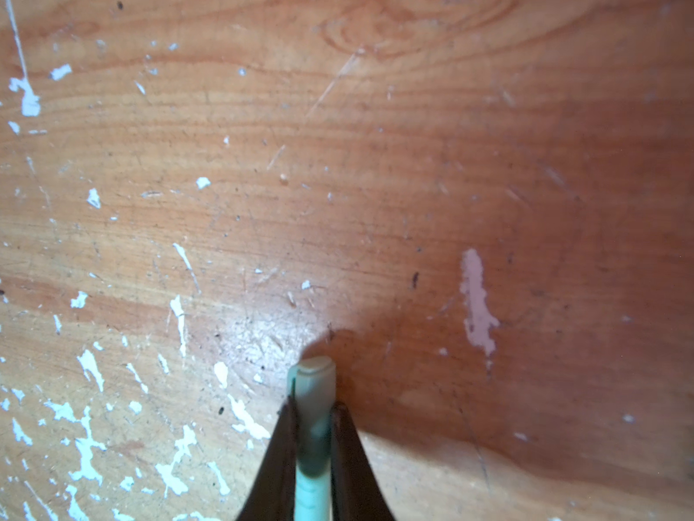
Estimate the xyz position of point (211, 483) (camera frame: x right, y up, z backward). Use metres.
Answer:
(-0.058, -0.089, -0.120)

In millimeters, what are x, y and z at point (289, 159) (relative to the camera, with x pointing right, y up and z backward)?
(-18, 29, -86)

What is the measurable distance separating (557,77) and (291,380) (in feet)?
0.33

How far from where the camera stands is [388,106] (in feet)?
0.26

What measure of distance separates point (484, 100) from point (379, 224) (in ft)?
0.12

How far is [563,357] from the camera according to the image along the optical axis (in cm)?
8.5

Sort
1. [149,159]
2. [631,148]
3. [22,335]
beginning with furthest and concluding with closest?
[22,335]
[149,159]
[631,148]

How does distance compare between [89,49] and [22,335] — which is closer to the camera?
[89,49]

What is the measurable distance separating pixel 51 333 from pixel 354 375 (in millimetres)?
142

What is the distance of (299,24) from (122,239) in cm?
9.4

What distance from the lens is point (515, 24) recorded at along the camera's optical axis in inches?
2.78

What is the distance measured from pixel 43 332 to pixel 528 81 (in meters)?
0.20

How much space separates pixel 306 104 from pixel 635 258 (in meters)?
0.09

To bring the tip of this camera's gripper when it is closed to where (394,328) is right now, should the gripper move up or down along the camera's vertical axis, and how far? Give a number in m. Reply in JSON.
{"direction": "up", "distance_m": 0.029}

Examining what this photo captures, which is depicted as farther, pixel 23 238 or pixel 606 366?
pixel 23 238

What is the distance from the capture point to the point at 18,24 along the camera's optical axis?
0.303 feet

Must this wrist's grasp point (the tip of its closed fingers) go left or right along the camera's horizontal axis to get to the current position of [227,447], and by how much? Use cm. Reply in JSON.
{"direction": "left", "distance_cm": 3.6}

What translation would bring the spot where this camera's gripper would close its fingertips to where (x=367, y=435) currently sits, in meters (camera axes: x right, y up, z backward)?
(0.018, -0.007, -0.006)

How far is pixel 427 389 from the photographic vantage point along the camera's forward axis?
9.3 cm

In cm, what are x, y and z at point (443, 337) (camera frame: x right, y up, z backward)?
(2.7, -2.1, -8.9)

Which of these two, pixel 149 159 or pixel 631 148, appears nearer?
pixel 631 148

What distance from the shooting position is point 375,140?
8.1 cm

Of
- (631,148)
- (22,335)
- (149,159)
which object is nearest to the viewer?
(631,148)

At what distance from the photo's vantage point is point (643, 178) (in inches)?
2.89

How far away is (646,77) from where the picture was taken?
0.227 feet

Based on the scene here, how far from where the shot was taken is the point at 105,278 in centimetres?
10.9

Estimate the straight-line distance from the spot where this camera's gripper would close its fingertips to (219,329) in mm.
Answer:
44
